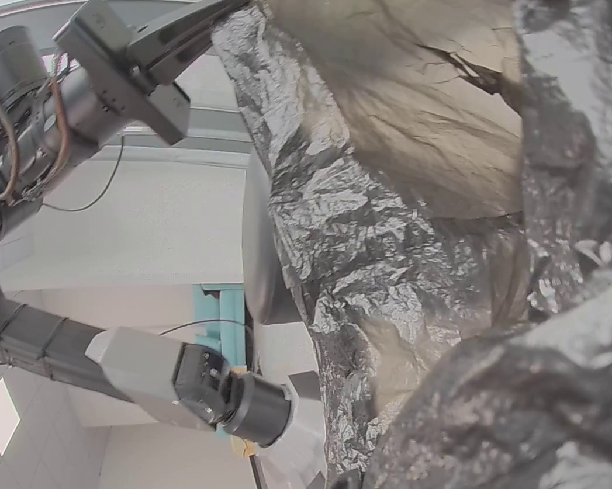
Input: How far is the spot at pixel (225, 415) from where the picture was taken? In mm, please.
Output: Maybe 310mm.
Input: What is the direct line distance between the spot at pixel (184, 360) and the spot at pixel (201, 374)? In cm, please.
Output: Estimated: 2.9cm.
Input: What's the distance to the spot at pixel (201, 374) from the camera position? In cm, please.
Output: 31.8cm.
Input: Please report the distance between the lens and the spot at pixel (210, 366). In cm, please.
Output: I'd say 33.0cm.
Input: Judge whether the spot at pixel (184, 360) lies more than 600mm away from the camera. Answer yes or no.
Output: No
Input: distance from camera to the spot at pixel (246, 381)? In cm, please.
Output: About 33.7cm.
